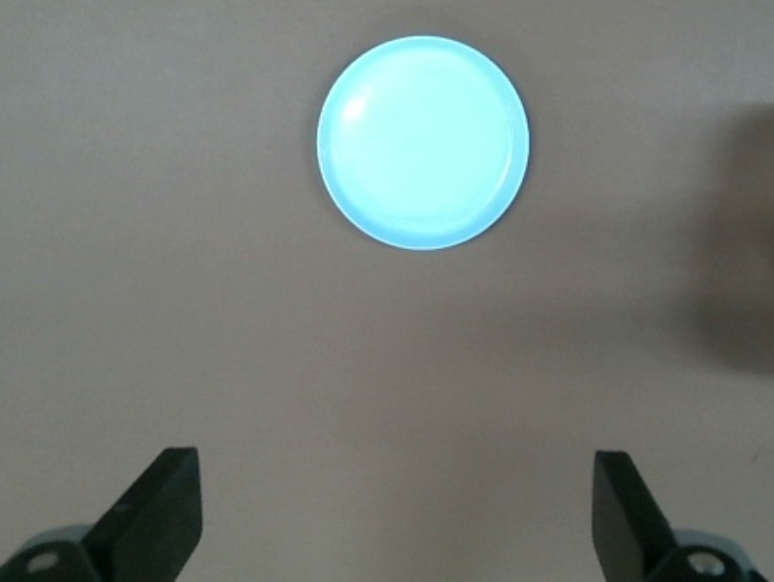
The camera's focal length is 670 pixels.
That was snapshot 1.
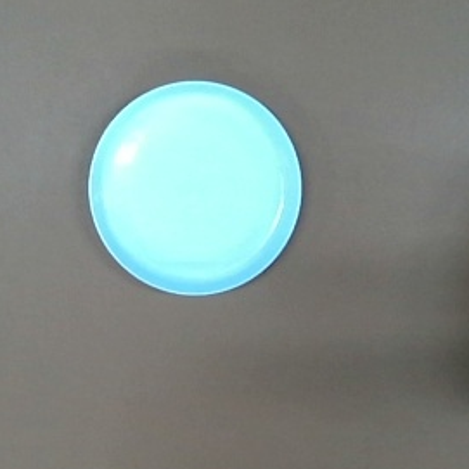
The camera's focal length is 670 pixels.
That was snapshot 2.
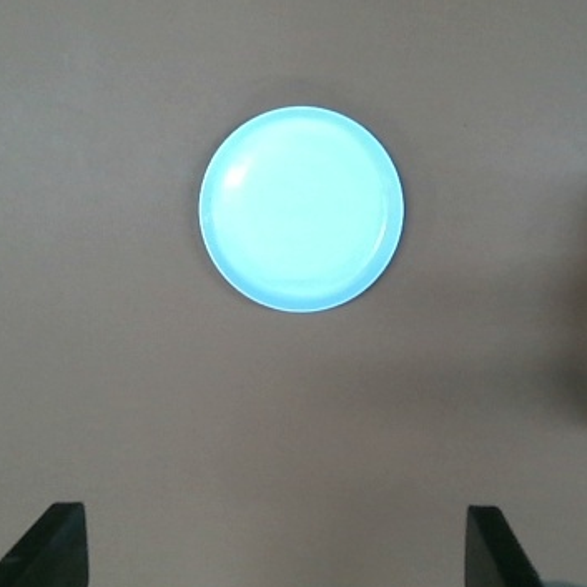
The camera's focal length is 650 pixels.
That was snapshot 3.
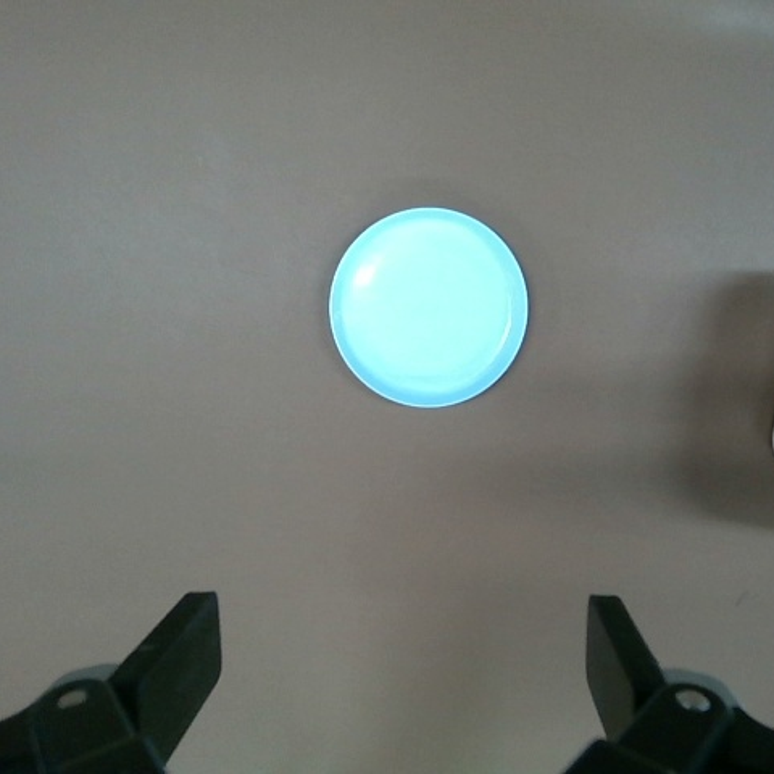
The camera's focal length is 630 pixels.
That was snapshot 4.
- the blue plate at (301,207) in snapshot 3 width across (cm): 19
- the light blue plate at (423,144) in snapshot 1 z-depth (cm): 60
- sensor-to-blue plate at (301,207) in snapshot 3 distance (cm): 60
